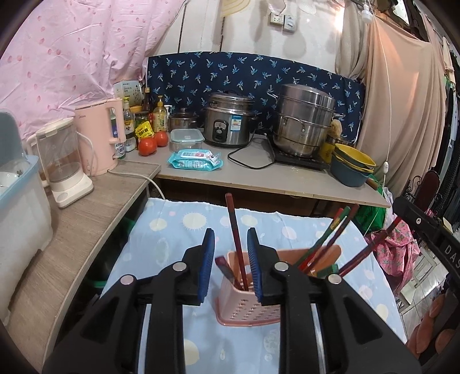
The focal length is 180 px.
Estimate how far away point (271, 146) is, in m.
0.860
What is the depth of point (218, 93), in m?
0.773
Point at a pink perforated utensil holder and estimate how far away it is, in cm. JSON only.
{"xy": [237, 308], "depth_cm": 19.4}
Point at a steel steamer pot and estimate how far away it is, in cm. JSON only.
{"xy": [304, 108], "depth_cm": 65.3}
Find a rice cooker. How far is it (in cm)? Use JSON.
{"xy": [229, 112], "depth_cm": 76.2}
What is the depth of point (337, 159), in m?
0.704
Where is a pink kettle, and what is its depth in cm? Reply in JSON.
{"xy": [91, 120], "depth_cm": 39.3}
